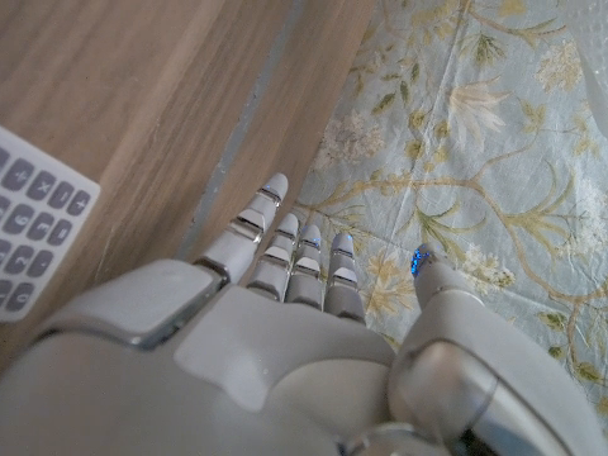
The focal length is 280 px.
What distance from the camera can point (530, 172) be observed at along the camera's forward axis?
1.373ft

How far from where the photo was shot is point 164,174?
17.2 cm

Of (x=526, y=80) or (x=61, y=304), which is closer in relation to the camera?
(x=61, y=304)

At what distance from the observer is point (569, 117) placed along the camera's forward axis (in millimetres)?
415

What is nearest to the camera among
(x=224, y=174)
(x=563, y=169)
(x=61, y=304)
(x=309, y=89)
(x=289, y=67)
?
(x=61, y=304)

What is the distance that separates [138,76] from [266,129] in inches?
5.93

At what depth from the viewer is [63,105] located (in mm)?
112

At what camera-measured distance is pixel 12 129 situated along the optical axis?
0.10 m

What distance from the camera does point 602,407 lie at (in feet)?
1.25

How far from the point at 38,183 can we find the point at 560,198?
1.891ft

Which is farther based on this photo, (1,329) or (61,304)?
(61,304)

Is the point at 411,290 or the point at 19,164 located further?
the point at 411,290

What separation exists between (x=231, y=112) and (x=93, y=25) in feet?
0.35

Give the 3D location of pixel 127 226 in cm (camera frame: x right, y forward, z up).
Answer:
(-9.3, 15.9, 0.1)

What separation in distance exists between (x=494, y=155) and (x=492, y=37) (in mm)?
192

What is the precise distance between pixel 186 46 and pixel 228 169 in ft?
0.31

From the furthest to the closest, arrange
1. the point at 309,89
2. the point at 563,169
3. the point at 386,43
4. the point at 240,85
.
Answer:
the point at 386,43 → the point at 563,169 → the point at 309,89 → the point at 240,85

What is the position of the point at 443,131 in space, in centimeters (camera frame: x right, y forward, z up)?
(23.5, 45.5, 14.9)

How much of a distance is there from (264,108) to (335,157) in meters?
0.25

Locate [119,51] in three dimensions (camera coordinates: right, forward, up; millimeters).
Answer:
(-74, 124, 66)

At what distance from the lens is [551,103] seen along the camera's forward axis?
1.384 ft

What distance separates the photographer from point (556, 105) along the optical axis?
420 mm

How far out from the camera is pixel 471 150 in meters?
0.44
